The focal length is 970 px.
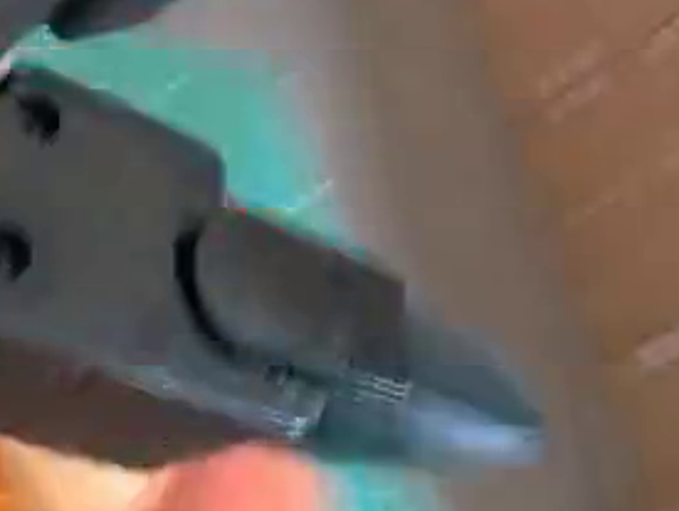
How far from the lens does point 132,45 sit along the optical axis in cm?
47.8

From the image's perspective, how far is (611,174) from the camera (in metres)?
2.137

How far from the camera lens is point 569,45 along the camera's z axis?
7.435 ft

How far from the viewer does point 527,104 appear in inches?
91.55

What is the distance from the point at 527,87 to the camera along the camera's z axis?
91.91 inches

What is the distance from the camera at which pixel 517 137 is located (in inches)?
91.94

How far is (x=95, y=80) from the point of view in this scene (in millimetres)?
440

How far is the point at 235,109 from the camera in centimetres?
51.2

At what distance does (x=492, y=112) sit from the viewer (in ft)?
7.781
